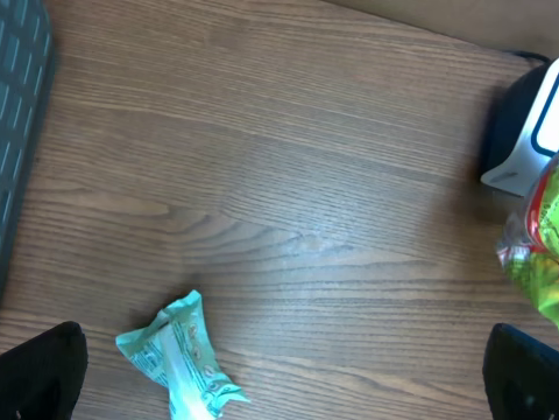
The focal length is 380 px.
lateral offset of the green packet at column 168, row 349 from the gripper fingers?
9.2 centimetres to the left or so.
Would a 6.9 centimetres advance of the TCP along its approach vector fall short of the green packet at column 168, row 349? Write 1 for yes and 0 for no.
1
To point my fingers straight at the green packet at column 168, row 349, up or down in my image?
Down.
